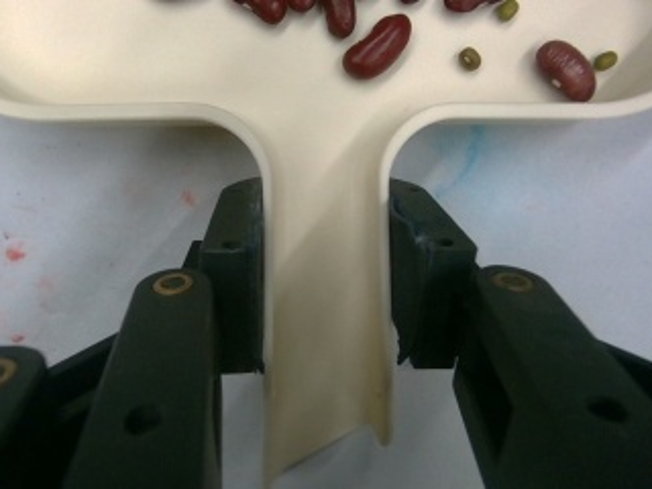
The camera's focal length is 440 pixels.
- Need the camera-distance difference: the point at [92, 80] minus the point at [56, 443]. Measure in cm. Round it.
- 5 cm
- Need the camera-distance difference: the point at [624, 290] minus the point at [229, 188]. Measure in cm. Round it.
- 3 cm
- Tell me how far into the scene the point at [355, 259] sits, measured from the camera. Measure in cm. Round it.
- 10 cm
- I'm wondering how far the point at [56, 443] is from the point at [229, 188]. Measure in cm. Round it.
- 5 cm
